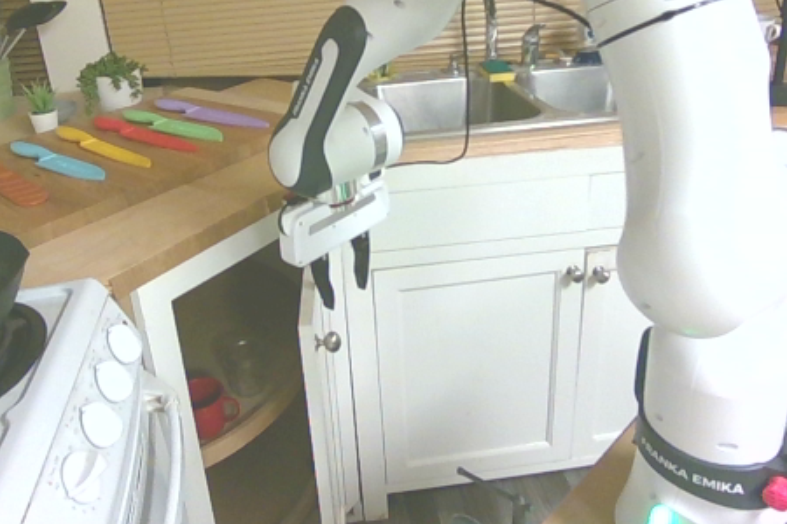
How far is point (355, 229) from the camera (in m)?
1.030
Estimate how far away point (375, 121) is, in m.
0.865
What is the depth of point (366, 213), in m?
1.041
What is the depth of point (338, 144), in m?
0.829
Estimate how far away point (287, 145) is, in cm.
82.1
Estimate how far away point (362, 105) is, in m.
0.880
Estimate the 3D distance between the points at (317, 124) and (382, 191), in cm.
29.9
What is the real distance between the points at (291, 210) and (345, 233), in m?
0.105
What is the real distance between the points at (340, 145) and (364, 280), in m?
0.321
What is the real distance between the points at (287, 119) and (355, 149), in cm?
9.2
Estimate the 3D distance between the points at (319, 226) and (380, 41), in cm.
34.5
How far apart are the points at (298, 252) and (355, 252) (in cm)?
14.3
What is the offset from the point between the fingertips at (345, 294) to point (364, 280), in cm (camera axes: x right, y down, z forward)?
3.0, -2.0, 1.1
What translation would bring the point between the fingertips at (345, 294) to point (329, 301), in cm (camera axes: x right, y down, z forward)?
-2.4, 0.3, -3.9
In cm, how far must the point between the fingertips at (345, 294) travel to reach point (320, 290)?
5.3
